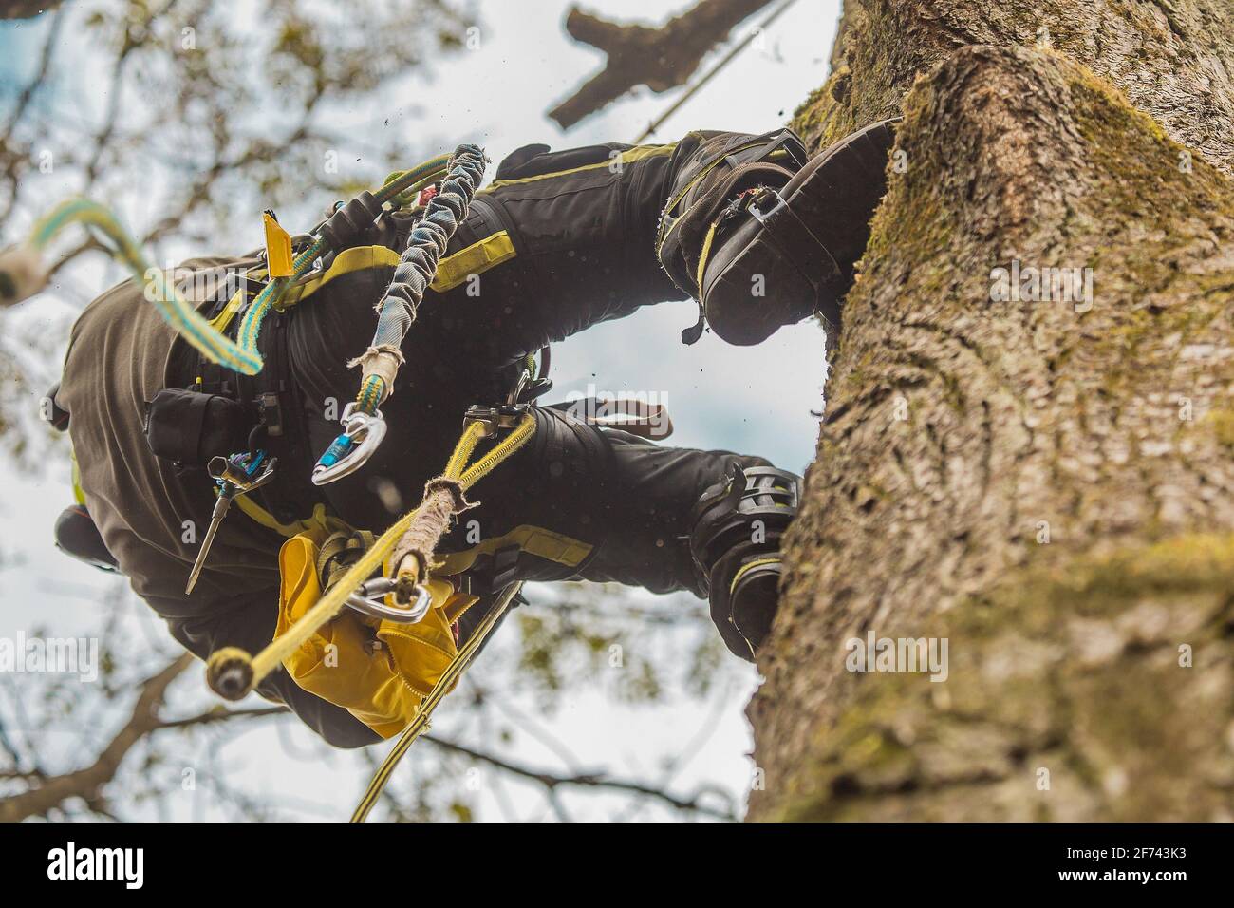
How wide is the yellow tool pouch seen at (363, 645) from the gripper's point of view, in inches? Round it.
8 inches
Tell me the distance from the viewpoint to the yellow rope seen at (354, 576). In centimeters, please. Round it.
125 centimeters
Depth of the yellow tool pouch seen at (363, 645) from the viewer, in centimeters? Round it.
168 centimeters
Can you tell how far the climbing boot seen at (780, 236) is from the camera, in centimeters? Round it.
151 centimeters
